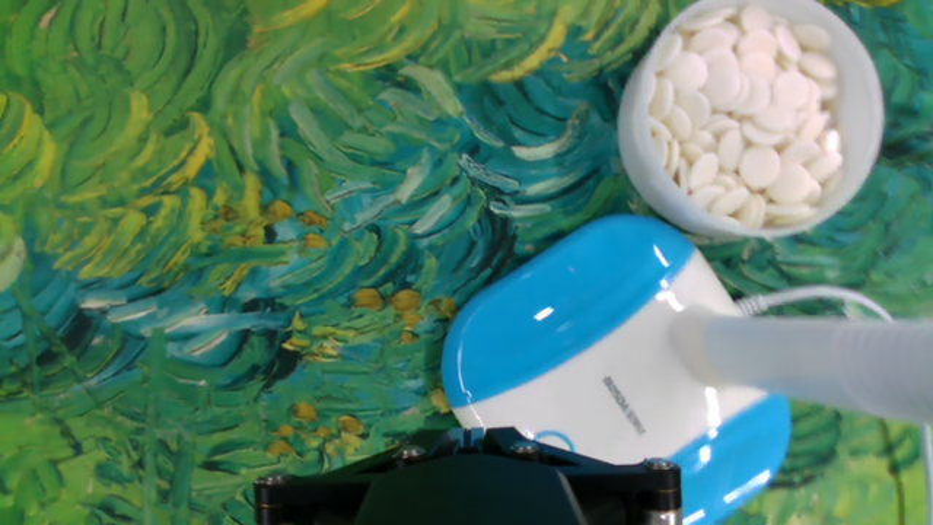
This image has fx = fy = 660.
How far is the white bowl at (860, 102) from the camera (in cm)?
34.0
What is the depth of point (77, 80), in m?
0.343
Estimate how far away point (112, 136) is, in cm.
34.5
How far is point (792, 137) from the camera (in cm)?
34.5
